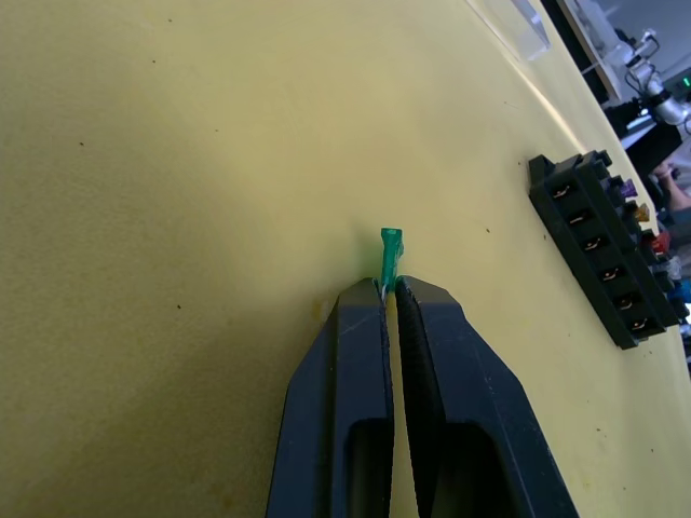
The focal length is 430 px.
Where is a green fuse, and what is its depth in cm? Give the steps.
Location: (389, 248)
Edges: (390, 291), (392, 228)
Span in the image = √((392 − 390)² + (291 − 228)²) = 63 px
Physical span ≈ 1.5 cm
Distance from the camera = focal length × physical span ÷ span in the image = 430 × 1.5 ÷ 63 = 10.2 cm
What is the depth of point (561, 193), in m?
0.195
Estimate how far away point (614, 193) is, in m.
0.190
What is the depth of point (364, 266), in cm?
10.7
